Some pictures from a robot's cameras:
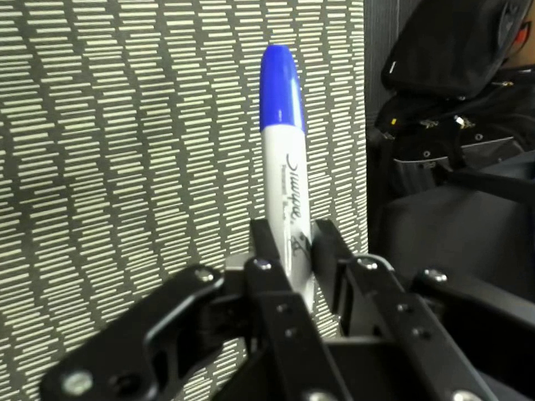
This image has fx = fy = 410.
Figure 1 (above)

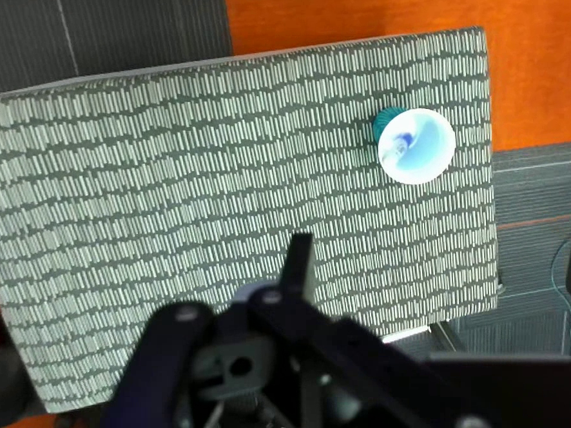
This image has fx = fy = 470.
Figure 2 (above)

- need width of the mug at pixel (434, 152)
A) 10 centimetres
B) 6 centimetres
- A
